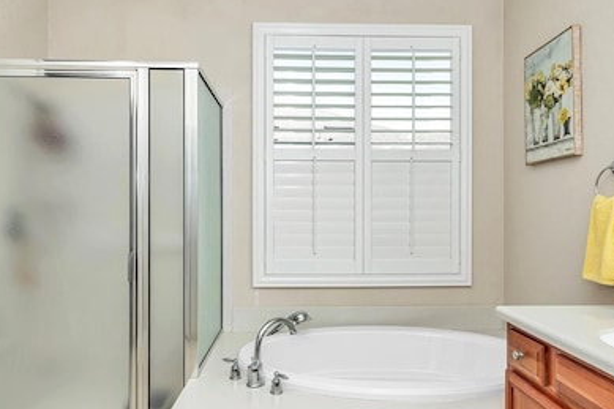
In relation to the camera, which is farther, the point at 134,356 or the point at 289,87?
the point at 289,87

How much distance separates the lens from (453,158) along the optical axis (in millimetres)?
2571

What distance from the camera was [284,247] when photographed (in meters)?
2.54

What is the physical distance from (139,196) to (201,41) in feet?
3.60

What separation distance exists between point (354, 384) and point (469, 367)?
950 mm

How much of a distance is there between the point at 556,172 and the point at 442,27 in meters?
1.07

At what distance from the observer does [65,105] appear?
1881 mm

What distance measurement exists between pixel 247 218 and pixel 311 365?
0.88 meters

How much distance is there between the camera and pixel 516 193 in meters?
2.42

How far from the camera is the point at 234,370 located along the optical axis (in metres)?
1.85

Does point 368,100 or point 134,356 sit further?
point 368,100

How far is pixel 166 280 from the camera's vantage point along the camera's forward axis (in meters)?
1.91

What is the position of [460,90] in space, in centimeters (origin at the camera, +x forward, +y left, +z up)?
(257, -88, 65)

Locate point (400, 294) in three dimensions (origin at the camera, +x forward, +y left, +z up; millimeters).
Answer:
(2588, -537, -518)

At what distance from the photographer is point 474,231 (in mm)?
2593

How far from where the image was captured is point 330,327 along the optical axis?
2.49 m

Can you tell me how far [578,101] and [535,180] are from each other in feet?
1.64

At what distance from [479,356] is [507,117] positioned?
1312 millimetres

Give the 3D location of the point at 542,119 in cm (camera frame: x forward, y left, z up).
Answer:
(212, -111, 40)

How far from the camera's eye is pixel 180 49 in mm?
2530

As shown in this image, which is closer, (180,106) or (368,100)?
(180,106)
